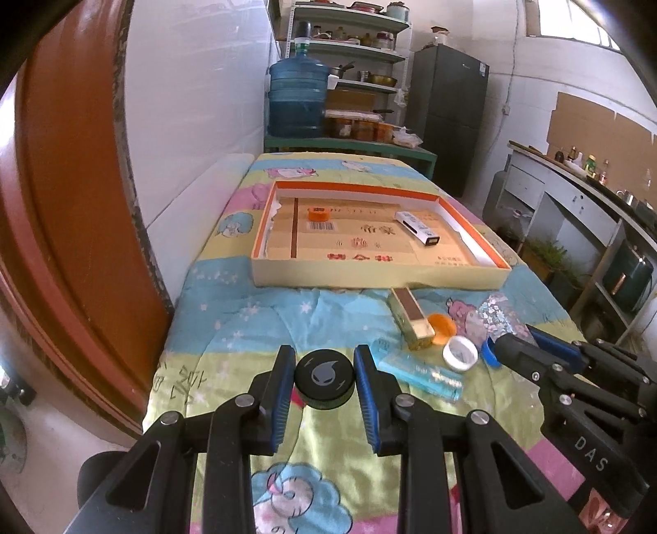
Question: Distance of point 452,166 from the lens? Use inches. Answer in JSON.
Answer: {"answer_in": 75.1}

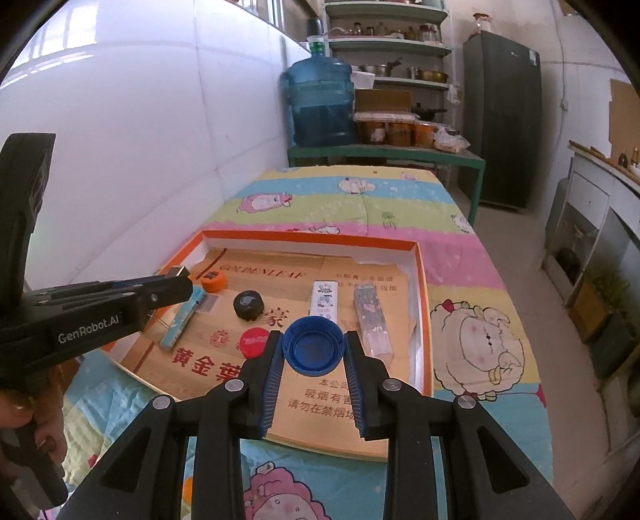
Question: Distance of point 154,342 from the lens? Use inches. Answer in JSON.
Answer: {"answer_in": 8.4}

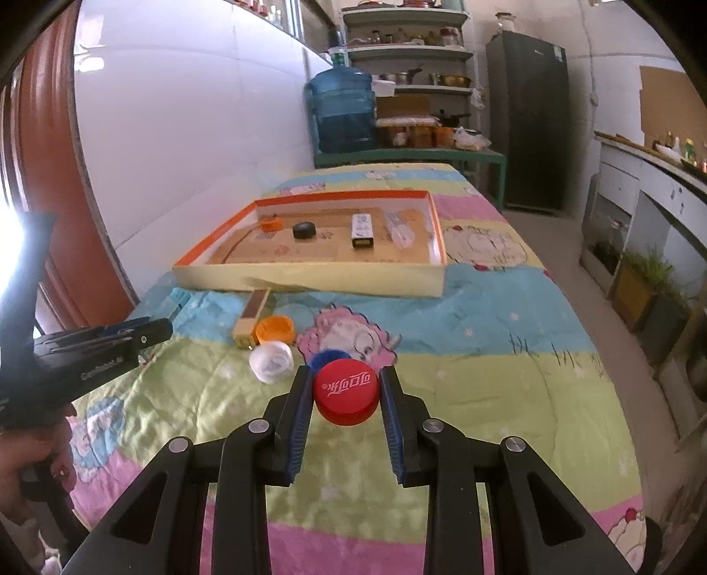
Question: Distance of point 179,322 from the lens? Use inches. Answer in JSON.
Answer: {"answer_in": 9.5}

